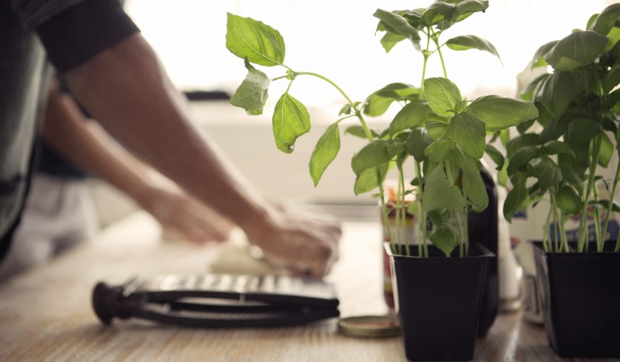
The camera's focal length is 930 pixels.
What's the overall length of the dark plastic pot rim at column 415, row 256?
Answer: Around 0.105m long.
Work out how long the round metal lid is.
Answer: Probably 0.065m.
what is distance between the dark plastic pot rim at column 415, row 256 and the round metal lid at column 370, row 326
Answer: Around 0.142m.
